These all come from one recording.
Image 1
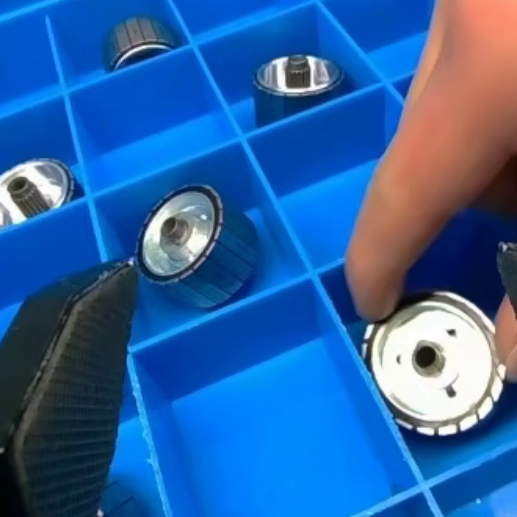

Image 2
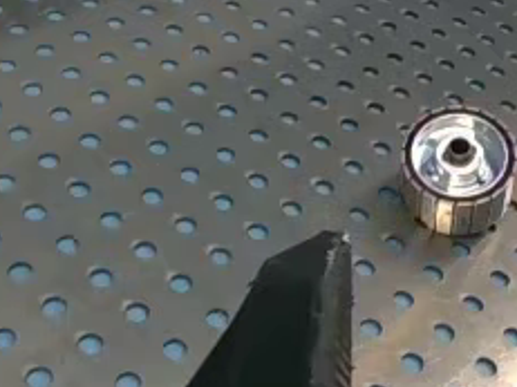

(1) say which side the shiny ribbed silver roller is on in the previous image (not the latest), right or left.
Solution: Left
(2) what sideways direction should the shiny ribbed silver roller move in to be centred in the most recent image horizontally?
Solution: Left
